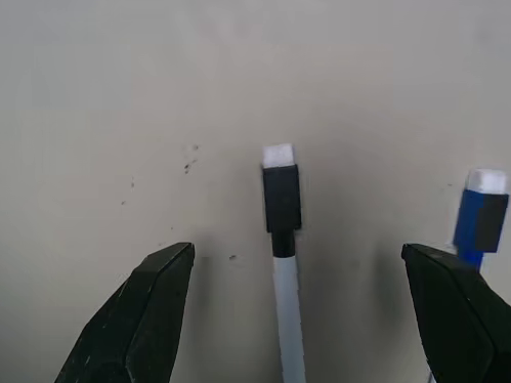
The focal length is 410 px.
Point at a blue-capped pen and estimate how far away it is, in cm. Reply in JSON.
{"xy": [476, 218], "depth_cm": 15.7}
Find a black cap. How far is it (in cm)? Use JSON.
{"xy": [284, 252], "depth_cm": 15.5}
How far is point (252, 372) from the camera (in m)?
0.169
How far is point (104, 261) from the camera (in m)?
0.150
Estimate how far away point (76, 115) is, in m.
0.136
